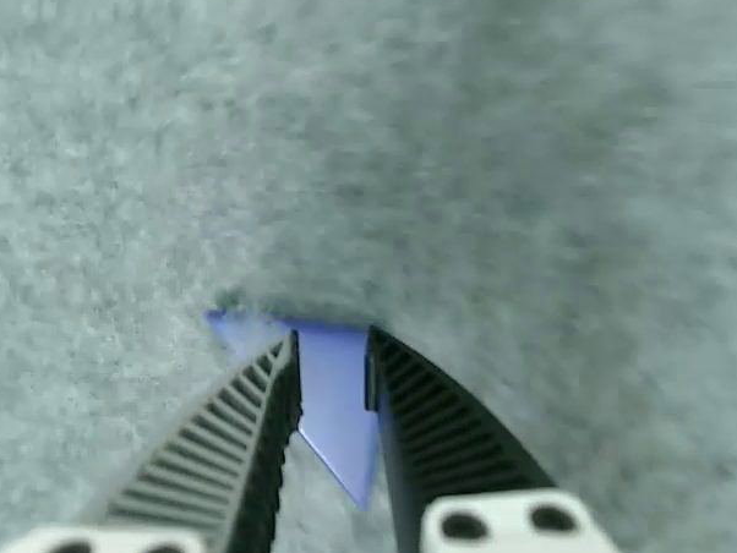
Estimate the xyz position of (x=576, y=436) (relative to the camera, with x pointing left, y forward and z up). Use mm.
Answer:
(-55, 152, -43)

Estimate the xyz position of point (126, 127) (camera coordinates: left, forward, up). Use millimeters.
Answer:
(62, 141, 38)

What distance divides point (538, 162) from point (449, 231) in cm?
2.8

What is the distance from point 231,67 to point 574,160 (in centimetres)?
8.9

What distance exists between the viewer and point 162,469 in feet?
0.279

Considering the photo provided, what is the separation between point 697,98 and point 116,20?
143mm

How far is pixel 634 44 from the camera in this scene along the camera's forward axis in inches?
5.42

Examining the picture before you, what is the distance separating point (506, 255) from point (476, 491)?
2.88 inches

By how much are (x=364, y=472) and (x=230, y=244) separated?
68mm

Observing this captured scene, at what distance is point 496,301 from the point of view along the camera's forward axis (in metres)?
0.145

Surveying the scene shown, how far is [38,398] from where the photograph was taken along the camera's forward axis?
141mm

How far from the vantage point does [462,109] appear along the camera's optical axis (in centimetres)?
14.0

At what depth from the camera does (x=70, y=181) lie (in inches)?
5.65

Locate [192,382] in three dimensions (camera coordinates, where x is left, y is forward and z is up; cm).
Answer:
(4.5, 14.1, -2.7)

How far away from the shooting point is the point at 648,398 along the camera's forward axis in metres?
0.152

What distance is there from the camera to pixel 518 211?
142mm

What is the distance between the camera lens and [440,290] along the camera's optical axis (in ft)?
0.471
